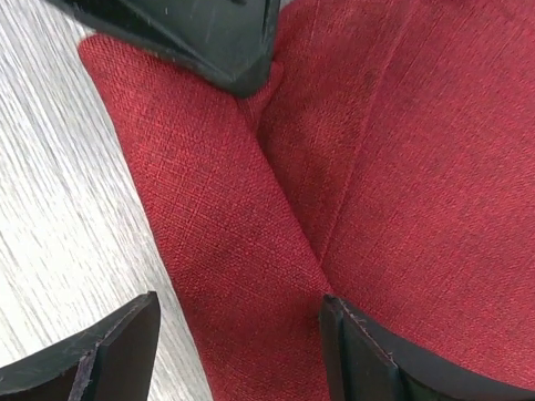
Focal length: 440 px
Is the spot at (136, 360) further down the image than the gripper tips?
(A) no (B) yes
B
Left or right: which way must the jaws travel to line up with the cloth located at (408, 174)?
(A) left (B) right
B
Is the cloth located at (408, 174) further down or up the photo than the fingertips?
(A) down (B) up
B
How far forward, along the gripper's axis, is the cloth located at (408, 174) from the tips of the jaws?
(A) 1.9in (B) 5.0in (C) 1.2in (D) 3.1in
A
